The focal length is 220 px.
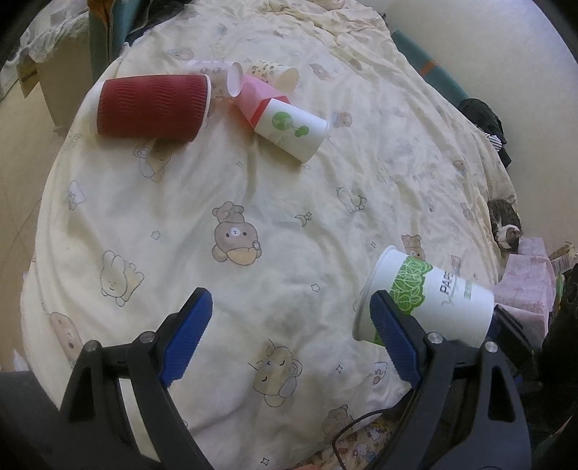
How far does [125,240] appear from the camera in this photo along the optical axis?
168 mm

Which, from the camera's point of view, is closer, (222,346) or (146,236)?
(222,346)

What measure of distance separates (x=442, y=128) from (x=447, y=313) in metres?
0.73

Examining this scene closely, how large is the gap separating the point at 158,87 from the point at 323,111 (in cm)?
30.1

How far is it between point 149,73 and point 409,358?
0.40 metres

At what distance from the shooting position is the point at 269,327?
19.0 cm

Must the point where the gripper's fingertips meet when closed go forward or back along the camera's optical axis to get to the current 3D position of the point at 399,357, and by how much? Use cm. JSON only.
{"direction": "back", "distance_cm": 5.8}

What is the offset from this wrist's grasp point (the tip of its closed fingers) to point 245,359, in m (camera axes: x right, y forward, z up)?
(-0.038, 0.031, -0.071)

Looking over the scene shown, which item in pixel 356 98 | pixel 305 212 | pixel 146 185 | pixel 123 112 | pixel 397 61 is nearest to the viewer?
pixel 123 112

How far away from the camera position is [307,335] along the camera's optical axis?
0.682ft

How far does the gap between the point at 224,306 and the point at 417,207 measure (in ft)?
1.23

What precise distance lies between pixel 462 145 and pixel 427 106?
20.0 cm

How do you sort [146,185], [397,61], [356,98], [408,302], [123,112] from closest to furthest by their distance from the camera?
[408,302]
[123,112]
[146,185]
[356,98]
[397,61]

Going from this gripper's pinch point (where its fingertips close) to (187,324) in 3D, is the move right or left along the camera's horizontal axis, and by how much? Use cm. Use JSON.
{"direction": "left", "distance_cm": 4.4}

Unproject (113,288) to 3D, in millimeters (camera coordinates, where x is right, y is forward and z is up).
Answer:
(-149, 139, -47)

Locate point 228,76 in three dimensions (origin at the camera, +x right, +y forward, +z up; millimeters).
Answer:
(-79, 223, 196)

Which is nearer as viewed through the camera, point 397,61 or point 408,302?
point 408,302

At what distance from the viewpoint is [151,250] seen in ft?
0.60

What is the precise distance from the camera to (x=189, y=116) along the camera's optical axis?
7.54 inches

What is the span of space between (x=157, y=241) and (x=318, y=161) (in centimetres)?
24.2

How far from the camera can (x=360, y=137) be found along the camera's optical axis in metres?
0.38

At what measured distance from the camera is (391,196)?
36.3cm

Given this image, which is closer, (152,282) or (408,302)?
(408,302)

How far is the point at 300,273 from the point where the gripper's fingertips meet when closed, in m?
0.11

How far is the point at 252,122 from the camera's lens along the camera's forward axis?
0.26m

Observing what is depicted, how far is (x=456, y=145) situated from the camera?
1.812ft

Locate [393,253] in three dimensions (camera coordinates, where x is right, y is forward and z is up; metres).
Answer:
(0.065, 0.129, -0.013)
